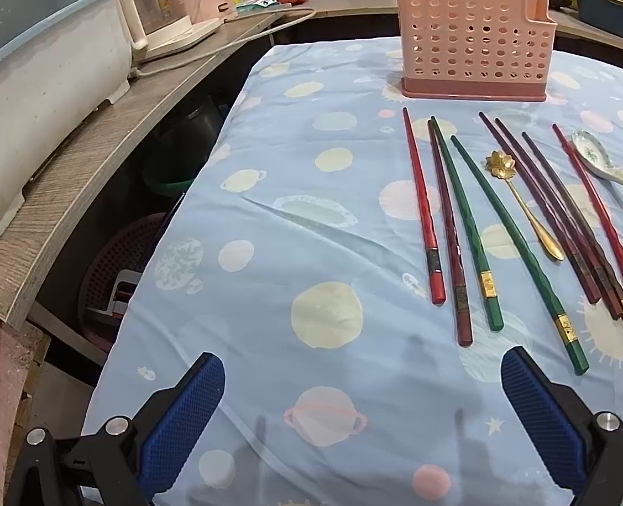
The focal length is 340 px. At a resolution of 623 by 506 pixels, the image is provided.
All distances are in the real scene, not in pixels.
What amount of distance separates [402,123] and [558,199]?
17.4 centimetres

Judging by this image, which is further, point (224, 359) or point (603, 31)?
point (603, 31)

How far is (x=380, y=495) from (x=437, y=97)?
1.269 feet

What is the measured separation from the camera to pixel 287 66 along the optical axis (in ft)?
1.60

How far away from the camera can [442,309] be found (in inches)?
7.59

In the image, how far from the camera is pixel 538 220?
0.705ft

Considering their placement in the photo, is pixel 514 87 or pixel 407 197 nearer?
pixel 407 197

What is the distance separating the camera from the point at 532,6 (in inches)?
10.45

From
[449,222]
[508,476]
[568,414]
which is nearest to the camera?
[568,414]

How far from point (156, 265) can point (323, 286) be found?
154 millimetres

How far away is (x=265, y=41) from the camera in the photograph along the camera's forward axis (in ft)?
2.23

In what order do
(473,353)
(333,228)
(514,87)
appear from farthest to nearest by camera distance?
1. (514,87)
2. (333,228)
3. (473,353)

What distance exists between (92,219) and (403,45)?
2.145 feet

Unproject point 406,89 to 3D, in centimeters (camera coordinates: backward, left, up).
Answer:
(-36.0, -10.8, 19.5)

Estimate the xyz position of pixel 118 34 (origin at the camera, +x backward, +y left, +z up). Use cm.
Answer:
(-36.2, 29.6, 31.1)

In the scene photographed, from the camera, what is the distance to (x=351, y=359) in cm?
18.7

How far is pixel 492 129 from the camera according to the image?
0.954ft

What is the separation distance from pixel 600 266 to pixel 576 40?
0.83m

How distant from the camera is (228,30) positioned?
1.806ft

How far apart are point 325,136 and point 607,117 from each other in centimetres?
35.6

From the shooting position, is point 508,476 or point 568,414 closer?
point 568,414

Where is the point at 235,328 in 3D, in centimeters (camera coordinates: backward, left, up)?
(-21.7, 5.1, -4.9)

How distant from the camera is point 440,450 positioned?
0.470ft
